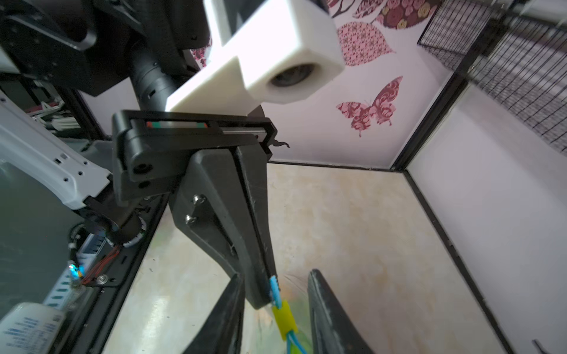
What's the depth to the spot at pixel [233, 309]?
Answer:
roughly 7.1 centimeters
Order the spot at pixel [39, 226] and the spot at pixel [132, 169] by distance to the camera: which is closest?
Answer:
the spot at pixel [132, 169]
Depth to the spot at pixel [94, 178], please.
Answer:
roughly 32.8 centimeters
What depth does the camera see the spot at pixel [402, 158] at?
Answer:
roughly 68.3 centimeters
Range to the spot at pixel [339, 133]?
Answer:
roughly 64.3 centimeters
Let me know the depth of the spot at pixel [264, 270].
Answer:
roughly 10.1 centimeters
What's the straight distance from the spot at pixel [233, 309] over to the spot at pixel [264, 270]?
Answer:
roughly 3.2 centimeters
